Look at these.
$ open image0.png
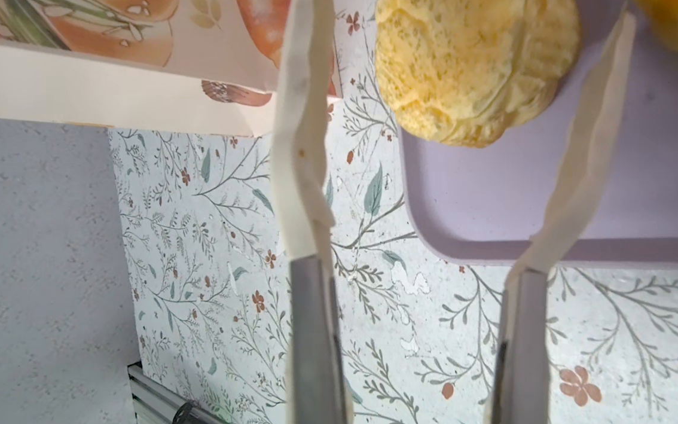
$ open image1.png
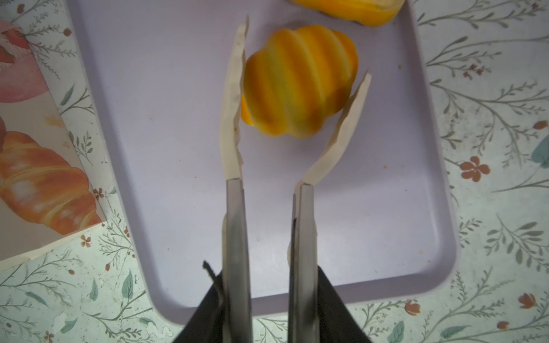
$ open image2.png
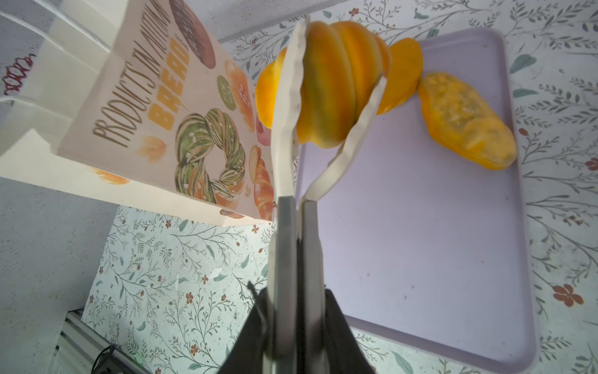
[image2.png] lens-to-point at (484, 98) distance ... 26.6cm
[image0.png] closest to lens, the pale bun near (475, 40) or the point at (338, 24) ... The pale bun near (475, 40)
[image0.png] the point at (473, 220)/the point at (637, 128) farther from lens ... The point at (473, 220)
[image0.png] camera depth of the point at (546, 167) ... 16.5cm
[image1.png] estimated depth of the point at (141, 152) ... 18.6cm
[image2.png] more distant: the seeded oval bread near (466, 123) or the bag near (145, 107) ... The seeded oval bread
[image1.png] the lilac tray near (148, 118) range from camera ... 18.1cm
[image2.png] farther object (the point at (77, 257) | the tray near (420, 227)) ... The point at (77, 257)
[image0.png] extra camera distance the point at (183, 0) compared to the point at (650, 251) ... 8.1cm
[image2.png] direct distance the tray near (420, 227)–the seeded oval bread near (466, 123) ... 12.2cm
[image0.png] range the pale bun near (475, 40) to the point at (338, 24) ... 15.1cm
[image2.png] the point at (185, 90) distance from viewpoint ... 18.9cm
